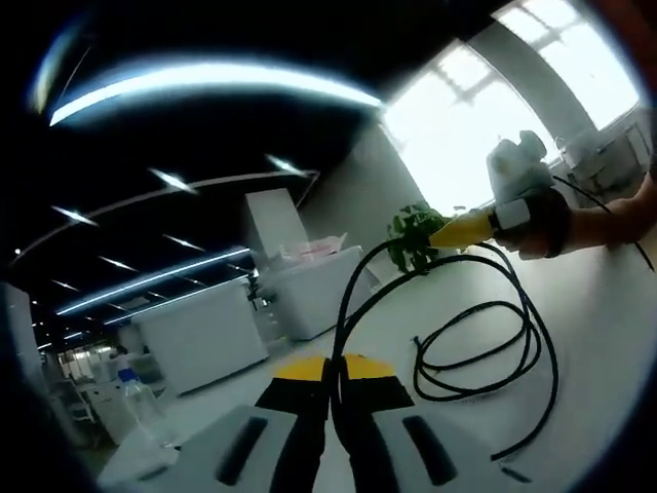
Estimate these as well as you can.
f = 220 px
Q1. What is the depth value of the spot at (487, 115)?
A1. 59.9 inches

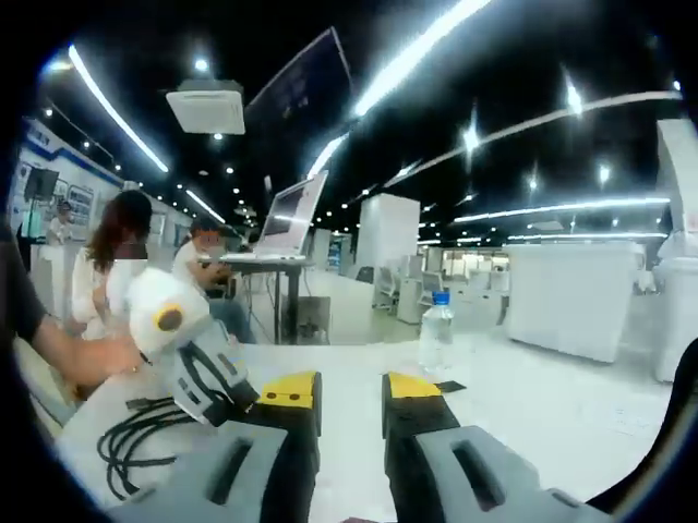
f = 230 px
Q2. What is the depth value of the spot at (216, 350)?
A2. 6.5 inches

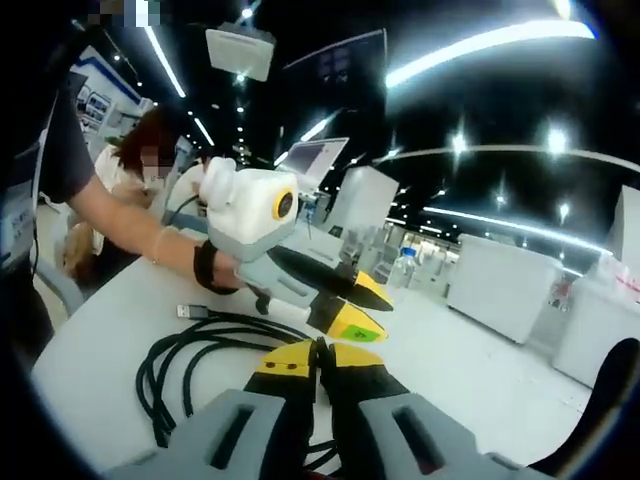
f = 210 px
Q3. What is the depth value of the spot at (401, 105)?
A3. 101.4 inches

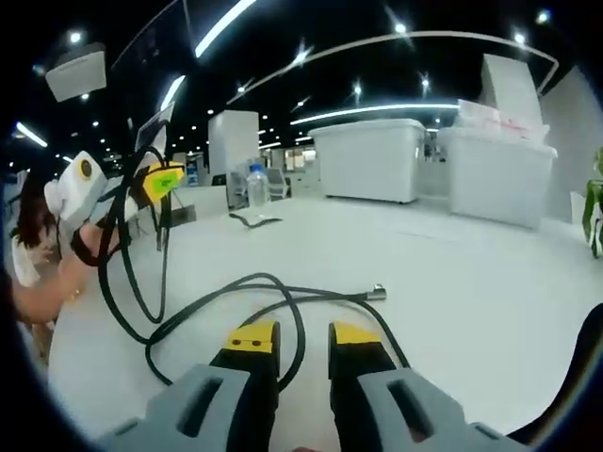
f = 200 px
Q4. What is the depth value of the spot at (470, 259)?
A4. 8.8 inches

